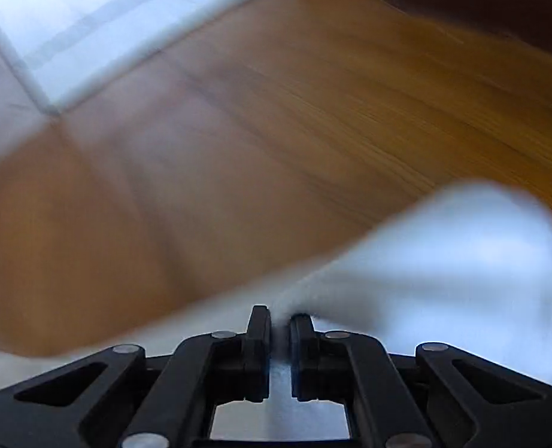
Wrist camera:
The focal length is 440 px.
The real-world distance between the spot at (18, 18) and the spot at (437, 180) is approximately 87.8 cm.
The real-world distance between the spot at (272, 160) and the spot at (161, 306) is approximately 16.7 cm.
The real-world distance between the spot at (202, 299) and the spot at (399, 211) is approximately 15.3 cm.
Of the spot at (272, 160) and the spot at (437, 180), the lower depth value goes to the spot at (437, 180).
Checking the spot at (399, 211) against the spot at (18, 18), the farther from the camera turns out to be the spot at (18, 18).
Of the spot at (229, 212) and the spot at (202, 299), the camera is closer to the spot at (202, 299).
